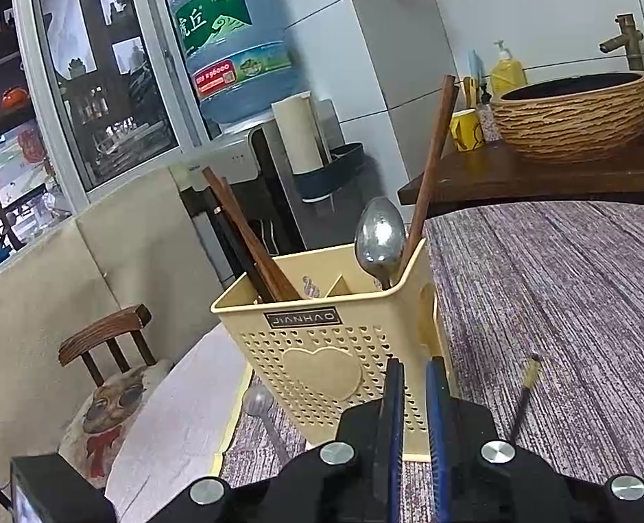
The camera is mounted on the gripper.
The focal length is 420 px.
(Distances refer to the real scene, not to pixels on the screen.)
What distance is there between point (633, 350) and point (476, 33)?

42.7 in

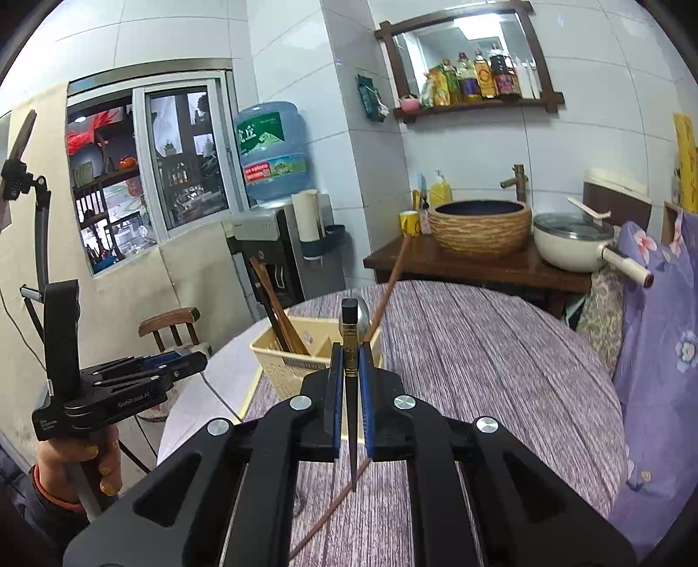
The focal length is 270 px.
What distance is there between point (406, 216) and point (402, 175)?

8.5 in

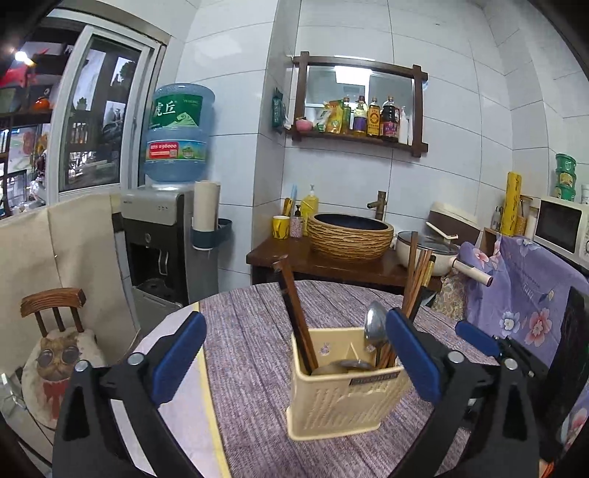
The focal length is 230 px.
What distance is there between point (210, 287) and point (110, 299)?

18.5 in

